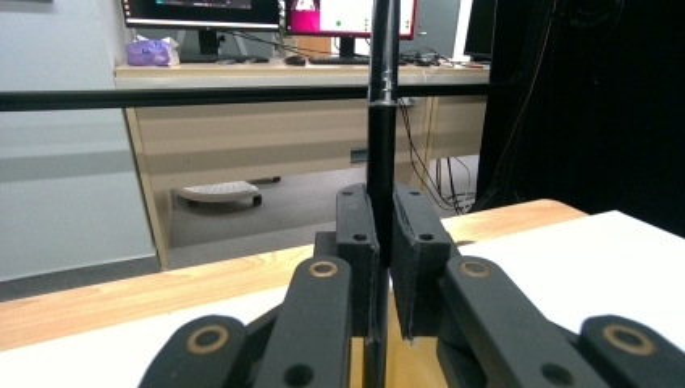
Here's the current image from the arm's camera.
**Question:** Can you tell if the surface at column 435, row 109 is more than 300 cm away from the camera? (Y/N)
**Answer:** N

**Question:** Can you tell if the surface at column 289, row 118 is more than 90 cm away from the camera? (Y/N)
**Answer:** Y

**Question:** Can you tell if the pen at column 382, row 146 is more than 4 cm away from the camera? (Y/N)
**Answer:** Y

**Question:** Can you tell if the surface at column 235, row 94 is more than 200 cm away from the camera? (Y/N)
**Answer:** N

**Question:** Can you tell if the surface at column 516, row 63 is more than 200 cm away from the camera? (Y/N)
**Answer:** N

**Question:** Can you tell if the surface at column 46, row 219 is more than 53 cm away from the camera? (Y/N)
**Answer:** Y

